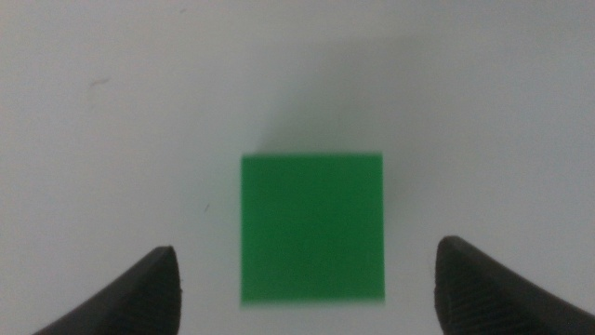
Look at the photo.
Q1. What's the z-distance of the green cube at (312,229) from the camera in centimetres? Number only.
A1. 15.2

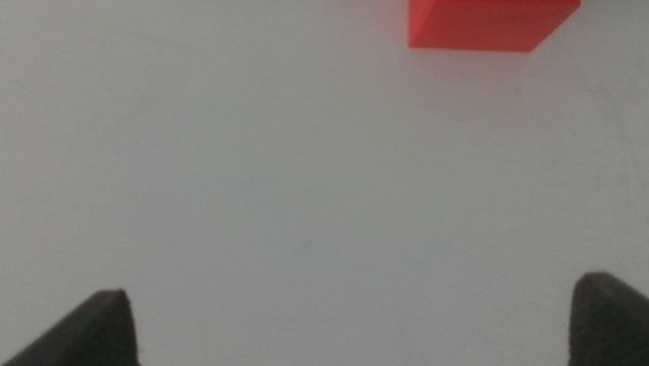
Q2. What's the z-distance of the surface at (538,249) from the camera in centimetres? Number only.
A2. 27.5

